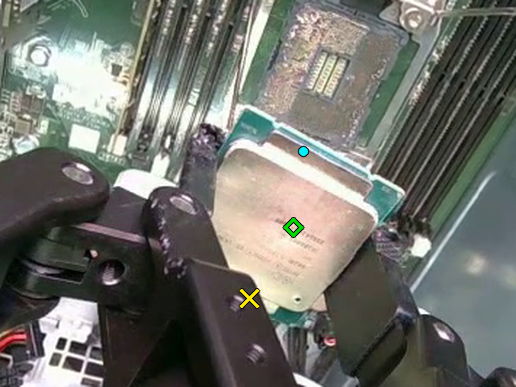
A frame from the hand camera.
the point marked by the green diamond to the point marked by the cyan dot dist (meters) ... 0.02
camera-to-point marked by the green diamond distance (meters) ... 0.14
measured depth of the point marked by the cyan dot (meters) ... 0.14
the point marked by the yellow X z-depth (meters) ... 0.09
